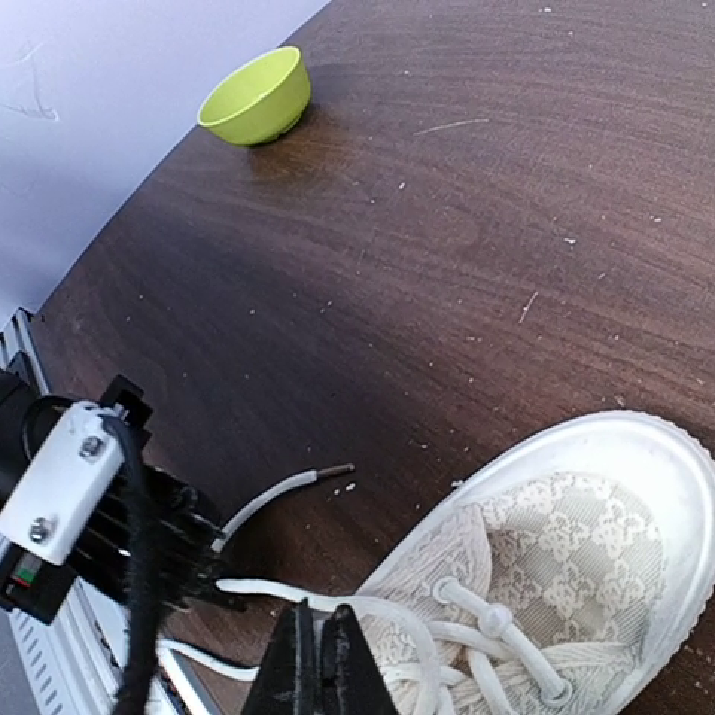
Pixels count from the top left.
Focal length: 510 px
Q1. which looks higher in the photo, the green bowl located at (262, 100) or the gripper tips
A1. the green bowl located at (262, 100)

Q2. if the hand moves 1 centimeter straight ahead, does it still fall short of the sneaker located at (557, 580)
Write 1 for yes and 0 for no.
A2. 1

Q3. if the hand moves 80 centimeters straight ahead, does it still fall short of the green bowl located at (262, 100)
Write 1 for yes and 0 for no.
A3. 0

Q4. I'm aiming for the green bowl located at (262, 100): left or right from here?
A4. left

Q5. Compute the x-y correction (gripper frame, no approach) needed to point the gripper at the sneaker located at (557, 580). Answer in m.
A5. 0.073 meters right and 0.029 meters down

